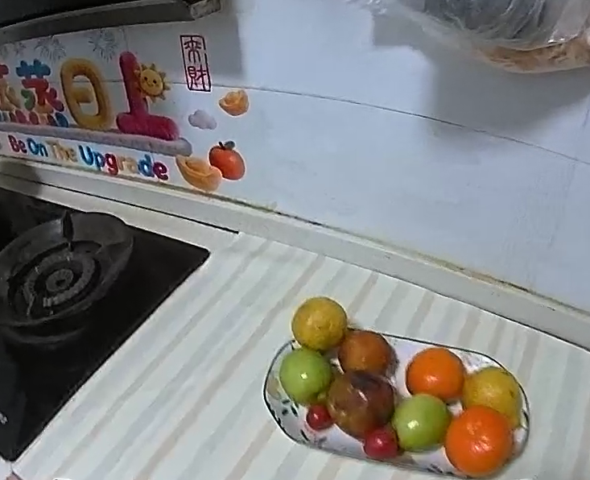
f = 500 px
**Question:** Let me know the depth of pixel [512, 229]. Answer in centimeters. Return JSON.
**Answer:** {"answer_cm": 53.8}

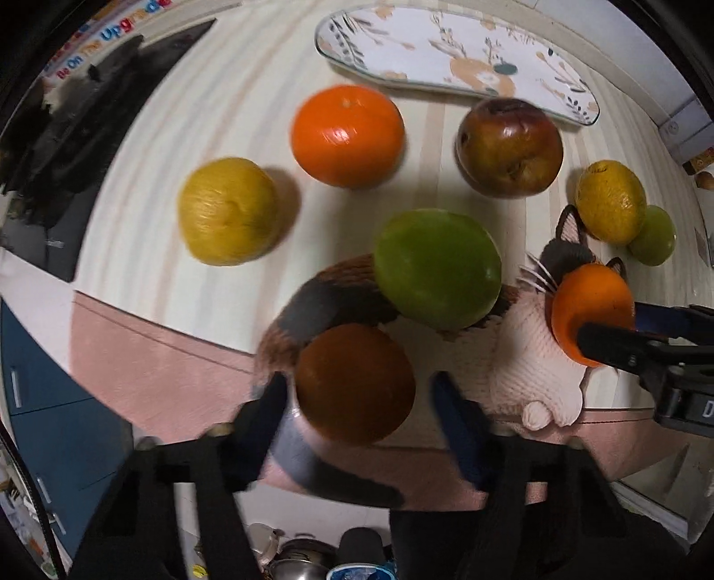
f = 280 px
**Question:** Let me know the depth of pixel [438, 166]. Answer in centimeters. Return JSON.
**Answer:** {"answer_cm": 15.7}

